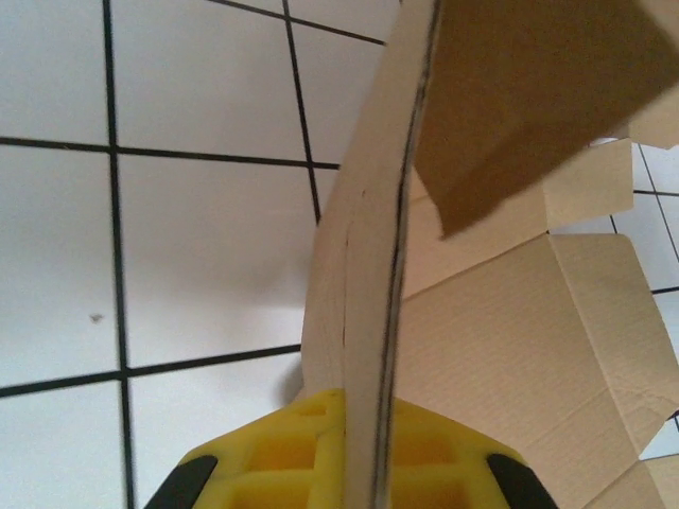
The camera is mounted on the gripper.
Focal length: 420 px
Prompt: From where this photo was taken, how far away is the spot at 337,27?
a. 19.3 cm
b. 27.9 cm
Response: b.

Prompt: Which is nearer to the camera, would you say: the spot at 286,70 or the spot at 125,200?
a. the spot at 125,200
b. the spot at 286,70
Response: a.

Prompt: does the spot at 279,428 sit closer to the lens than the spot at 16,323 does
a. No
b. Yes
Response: b.

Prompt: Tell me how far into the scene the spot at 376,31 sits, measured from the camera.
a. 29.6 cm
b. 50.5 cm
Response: a.

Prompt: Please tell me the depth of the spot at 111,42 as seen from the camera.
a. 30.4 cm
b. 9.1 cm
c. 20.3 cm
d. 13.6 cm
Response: c.

